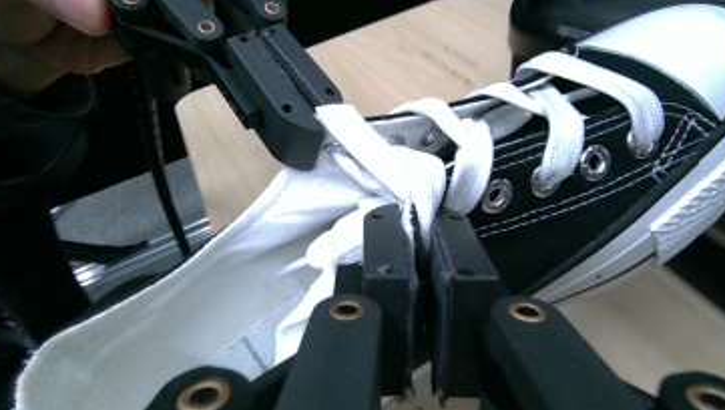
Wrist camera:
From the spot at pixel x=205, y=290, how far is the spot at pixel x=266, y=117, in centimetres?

5.5

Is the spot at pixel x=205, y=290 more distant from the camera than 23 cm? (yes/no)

no

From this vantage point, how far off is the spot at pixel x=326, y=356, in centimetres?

5.6

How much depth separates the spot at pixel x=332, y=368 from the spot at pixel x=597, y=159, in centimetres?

5.4

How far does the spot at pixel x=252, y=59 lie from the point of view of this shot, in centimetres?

13.0

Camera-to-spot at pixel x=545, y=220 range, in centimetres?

11.3

